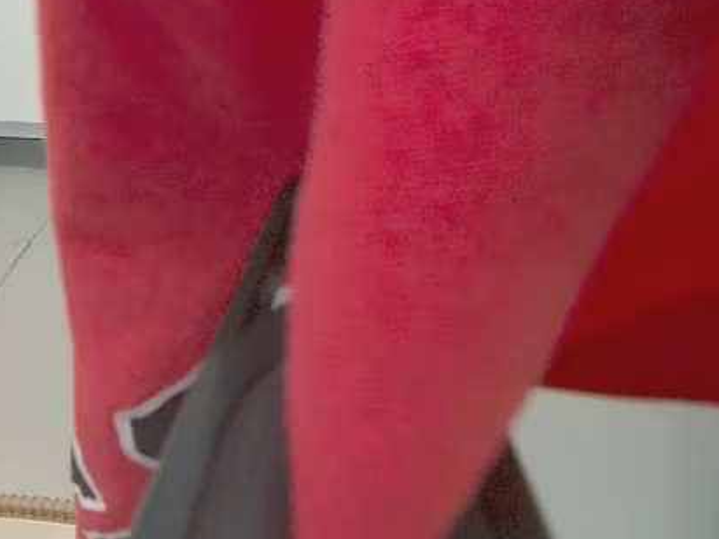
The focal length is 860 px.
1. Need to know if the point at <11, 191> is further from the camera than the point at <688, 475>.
yes
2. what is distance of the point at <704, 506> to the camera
24.3in
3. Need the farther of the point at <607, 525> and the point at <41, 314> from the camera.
the point at <41, 314>
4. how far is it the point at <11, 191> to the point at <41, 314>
8.0in
